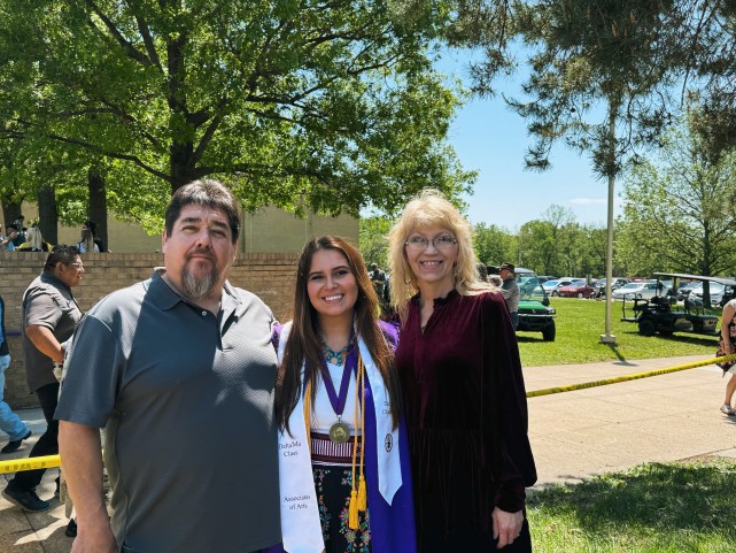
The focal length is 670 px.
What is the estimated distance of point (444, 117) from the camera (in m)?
14.6

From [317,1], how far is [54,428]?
984 cm

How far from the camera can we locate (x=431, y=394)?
98.8 inches

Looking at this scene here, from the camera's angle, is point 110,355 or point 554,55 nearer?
point 110,355

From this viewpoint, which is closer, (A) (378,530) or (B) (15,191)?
(A) (378,530)

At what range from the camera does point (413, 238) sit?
2743 millimetres

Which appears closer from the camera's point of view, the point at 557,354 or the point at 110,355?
the point at 110,355

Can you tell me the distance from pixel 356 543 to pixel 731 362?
873 centimetres

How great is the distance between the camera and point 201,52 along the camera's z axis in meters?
11.7

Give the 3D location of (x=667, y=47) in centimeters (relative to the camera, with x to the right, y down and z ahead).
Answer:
(230, -175, 531)

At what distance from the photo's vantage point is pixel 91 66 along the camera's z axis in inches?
407

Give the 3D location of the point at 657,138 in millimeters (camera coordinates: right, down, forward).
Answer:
(2479, -1178, 5906)

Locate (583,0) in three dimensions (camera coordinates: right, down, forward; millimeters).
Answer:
(1494, -1910, 4789)

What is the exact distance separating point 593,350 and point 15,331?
13.6 m

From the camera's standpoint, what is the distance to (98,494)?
203 cm

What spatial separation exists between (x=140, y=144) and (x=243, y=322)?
1105 cm

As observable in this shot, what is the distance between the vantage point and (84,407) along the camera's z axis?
6.44ft

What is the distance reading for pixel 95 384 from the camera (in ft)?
6.47

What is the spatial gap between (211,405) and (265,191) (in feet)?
43.4

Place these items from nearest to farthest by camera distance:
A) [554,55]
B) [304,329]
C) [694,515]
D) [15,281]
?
1. [304,329]
2. [694,515]
3. [554,55]
4. [15,281]

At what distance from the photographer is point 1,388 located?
6276 millimetres

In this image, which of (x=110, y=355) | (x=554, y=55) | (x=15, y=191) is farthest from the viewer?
(x=15, y=191)

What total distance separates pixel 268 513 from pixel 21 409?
7722 millimetres
